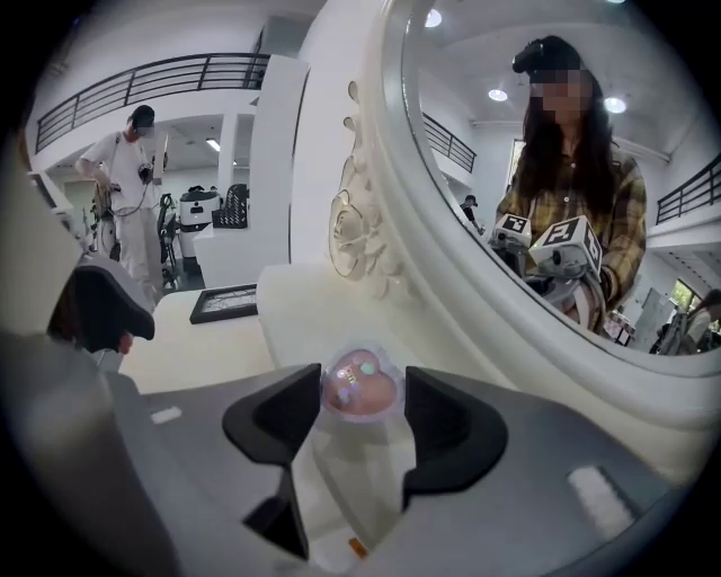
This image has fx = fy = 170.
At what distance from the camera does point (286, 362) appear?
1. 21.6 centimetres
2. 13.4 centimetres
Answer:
2.
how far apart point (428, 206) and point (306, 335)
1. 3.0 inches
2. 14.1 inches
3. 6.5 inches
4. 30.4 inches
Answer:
3.
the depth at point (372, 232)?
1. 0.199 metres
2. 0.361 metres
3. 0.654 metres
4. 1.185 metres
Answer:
1.
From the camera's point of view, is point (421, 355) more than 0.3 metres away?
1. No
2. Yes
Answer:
1.
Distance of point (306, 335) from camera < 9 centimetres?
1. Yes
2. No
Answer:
2.
